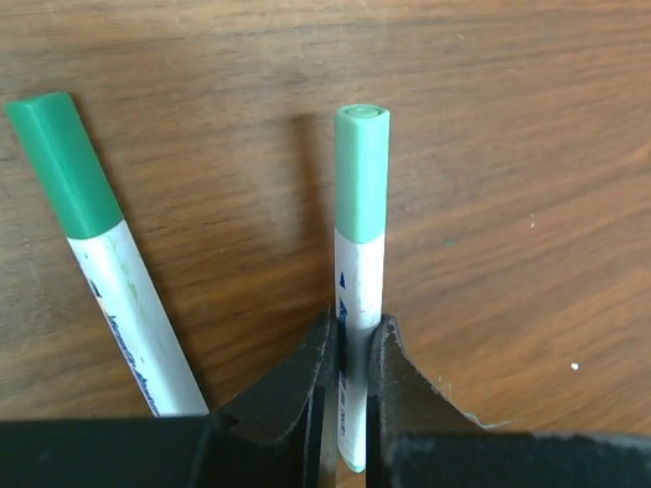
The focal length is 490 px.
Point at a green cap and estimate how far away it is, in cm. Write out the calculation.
Location: (46, 122)
Opposite edges: (35, 98), (100, 233)
Size in the image = sqrt((100 - 35)^2 + (233 - 98)^2) = 150 px
True size: about 3.0 cm
Distance = focal length * true size / size in the image = 490 * 3.0 / 150 = 9.8 cm
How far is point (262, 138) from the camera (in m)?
0.13
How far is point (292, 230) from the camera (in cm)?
13.7
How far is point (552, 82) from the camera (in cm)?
16.1
